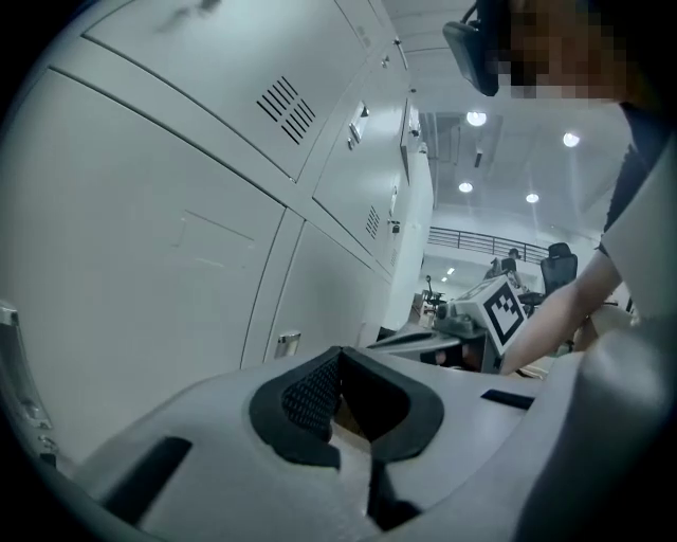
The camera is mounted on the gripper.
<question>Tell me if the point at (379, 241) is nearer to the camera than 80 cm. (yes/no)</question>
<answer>Yes</answer>
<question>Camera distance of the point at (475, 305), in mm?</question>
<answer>Close to 136 mm.</answer>
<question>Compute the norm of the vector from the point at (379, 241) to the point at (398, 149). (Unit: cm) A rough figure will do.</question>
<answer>approx 37 cm</answer>
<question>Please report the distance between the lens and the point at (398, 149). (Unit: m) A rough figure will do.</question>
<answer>It's 0.47 m away.</answer>
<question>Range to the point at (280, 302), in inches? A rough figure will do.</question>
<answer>Around 7 in.</answer>
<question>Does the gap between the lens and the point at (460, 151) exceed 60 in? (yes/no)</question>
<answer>Yes</answer>
